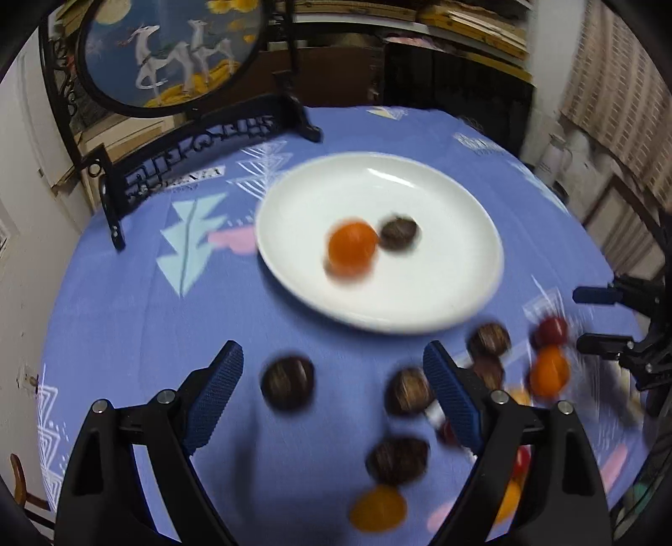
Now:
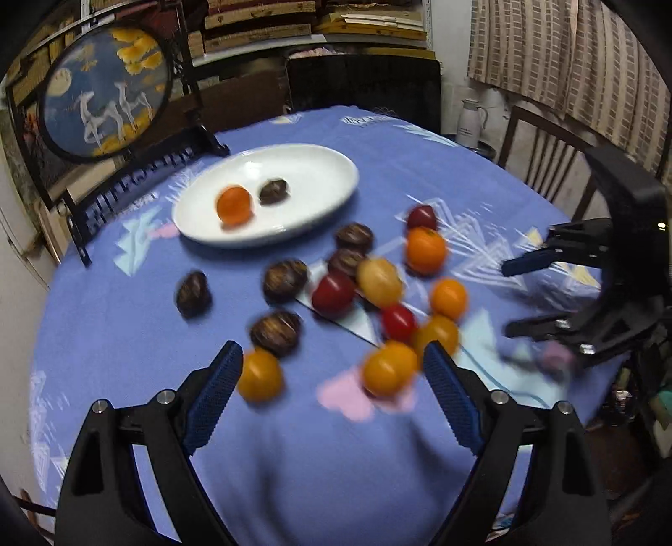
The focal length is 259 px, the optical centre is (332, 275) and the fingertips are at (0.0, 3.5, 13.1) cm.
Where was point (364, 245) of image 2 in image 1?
[498, 353]
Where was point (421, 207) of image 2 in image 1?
[555, 317]
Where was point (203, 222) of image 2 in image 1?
[295, 252]
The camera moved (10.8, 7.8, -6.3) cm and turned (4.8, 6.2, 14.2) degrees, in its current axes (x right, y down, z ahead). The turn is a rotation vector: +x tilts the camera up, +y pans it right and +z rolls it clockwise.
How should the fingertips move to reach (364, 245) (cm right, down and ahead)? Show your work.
Same point in image 1: (498, 353)
Lens distortion: too large to triangulate
Depth by eye ≈ 25.2 cm
Right of the camera = (x - centre x) * depth / focal length = (364 - 332) * 25.2 / 259 = 3.1 cm
Down from the camera = (y - centre y) * depth / focal length = (245 - 275) * 25.2 / 259 = -2.9 cm
Offset = (right, down, depth) - fingertips = (3.1, -2.9, 25.2) - (0.0, 3.5, 13.1) = (3.1, -6.4, 12.1) cm
Between the fingers? no
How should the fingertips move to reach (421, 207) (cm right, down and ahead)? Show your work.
Same point in image 1: (555, 317)
Lens distortion: too large to triangulate
Depth by eye ≈ 25.5 cm
Right of the camera ≈ 9.4 cm
Down from the camera ≈ -7.2 cm
Offset = (right, down, depth) - fingertips = (9.4, -7.2, 25.5) - (0.0, 3.5, 13.1) = (9.4, -10.7, 12.4) cm
Between the fingers? no
